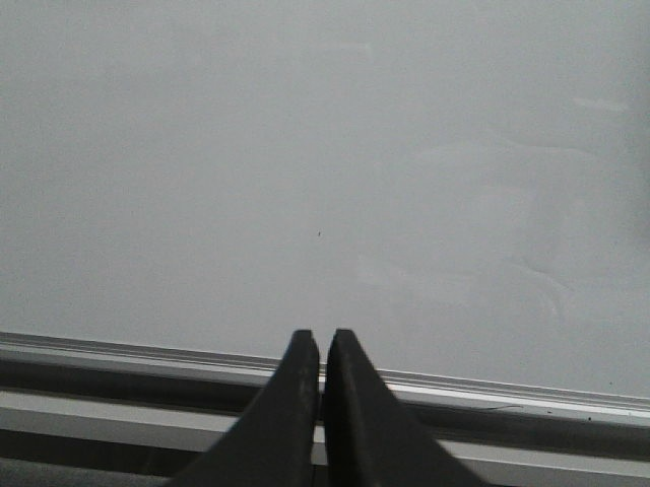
**Are my fingertips within 4 inches of the board at (306,152)?**
no

